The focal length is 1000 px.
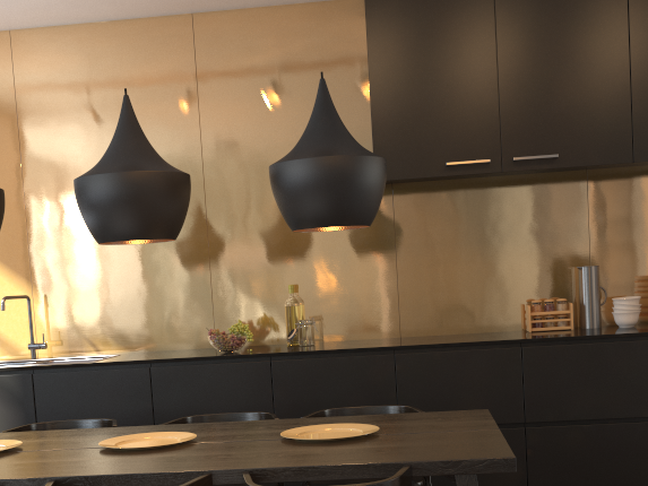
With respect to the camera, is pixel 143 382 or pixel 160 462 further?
pixel 143 382

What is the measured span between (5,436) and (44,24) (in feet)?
9.08

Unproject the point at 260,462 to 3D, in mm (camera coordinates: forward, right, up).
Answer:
(3054, -197, -682)

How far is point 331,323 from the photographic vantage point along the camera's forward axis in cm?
573

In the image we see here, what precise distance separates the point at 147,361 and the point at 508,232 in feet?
6.97

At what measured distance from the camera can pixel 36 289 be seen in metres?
5.89

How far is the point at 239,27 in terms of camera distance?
5.83 meters

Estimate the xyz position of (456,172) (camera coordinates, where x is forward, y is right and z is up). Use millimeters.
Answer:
(5225, 677, 355)

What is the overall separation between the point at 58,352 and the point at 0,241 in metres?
0.73

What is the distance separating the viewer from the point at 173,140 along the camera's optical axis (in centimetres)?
585

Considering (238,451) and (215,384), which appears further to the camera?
(215,384)

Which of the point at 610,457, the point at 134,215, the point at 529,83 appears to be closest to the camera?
the point at 134,215

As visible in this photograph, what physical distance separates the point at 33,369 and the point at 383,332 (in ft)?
6.37

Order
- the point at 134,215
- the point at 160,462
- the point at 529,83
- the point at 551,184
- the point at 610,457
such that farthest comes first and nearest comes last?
the point at 551,184 → the point at 529,83 → the point at 610,457 → the point at 134,215 → the point at 160,462

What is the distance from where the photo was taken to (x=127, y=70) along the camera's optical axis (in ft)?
19.3

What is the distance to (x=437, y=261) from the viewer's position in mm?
5690

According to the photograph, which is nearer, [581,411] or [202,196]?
[581,411]

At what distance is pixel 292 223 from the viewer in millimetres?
3473

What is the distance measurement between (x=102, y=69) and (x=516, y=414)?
3.05 m

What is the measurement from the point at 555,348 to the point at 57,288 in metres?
2.89

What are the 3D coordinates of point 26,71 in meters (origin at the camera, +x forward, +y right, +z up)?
(5.93, -1.72, 0.98)

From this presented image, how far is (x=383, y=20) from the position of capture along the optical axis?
17.3 feet

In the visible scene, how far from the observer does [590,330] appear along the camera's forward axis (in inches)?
207
